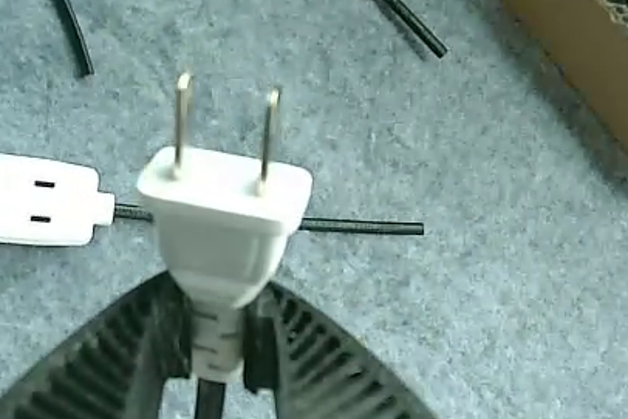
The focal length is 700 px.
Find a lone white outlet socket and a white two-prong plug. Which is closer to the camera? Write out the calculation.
Lone white outlet socket: at (28, 198), depth ≈ 23.5 cm
White two-prong plug: at (220, 198), depth ≈ 9.7 cm
Depths: 9.7 < 23.5
Closer to the camera: white two-prong plug
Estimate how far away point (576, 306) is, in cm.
32.2
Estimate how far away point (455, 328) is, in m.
0.30
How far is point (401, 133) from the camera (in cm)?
30.6
